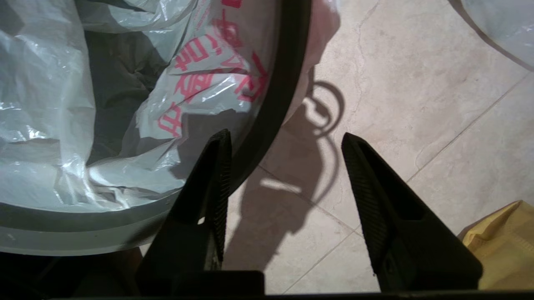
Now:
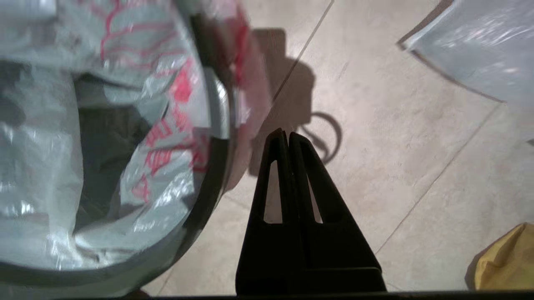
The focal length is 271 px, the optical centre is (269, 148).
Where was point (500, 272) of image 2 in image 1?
[487, 244]
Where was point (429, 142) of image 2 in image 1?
[445, 107]
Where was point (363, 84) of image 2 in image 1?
[388, 33]
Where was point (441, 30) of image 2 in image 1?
out of view
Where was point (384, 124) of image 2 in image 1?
[402, 82]
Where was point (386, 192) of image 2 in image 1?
[391, 156]
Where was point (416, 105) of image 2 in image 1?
[441, 64]
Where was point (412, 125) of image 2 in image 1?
[432, 86]
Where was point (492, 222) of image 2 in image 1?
[489, 197]
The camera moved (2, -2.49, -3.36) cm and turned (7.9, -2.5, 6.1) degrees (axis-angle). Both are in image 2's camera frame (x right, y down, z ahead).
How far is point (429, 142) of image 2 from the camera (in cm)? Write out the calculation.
Same point in image 1: (445, 107)
Lens distortion: small
With the camera's turn undone = (445, 107) rotated by (-7.9, 2.5, -6.1) degrees = (456, 125)
Shift in x = 456 - 429 = 27 px
Pixels from centre = 456 - 269 = 187 px
Depth = (focal length * move right - pixels from centre * move ahead) / shift = (271 * 2 - 187 * (-3.36)) / 27 = (542 - (-628.32)) / 27 = 1170.32 / 27 = 43.3 cm
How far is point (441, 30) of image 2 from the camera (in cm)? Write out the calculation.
Same point in image 1: out of view, so can't triangulate
Estimated depth ≈ 35.2 cm
